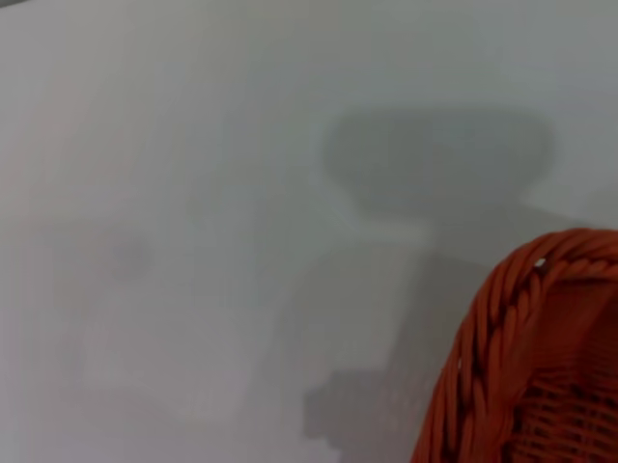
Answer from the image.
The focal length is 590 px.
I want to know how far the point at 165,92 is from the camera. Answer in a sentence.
The distance from the camera to the point at 165,92 comes out to 31.9 centimetres.

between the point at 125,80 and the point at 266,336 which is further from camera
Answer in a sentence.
Seen from the camera, of the point at 125,80 and the point at 266,336 the further one is the point at 125,80.

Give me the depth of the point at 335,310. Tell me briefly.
The point at 335,310 is at a depth of 27.7 centimetres.

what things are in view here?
a red woven basket on a plain pale grey surface with some shadows on it.

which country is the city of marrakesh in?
morocco

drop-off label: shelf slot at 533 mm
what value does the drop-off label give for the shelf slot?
533 mm

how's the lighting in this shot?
dim, with soft shadows

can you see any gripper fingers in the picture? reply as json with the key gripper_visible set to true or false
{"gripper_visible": false}

